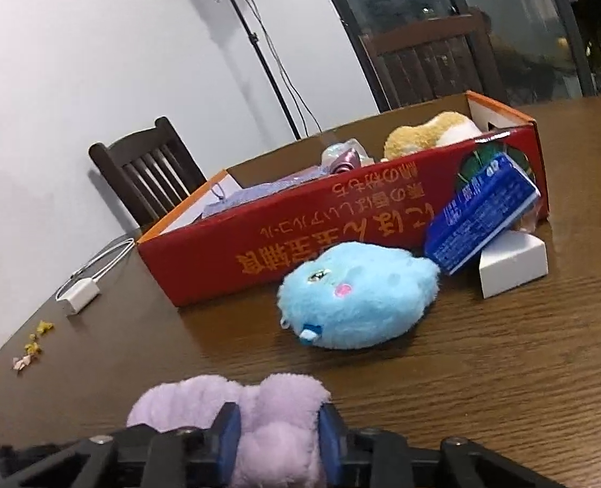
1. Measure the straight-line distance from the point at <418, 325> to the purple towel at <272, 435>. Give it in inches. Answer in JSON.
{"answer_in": 4.8}
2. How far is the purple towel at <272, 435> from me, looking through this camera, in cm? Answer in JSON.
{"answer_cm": 11.2}
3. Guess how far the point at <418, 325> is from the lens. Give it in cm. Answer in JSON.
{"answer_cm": 20.8}
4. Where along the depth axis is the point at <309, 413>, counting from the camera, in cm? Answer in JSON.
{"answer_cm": 12.1}
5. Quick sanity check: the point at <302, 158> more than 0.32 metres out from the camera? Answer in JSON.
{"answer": true}
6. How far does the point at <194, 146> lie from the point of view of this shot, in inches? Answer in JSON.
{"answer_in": 56.2}
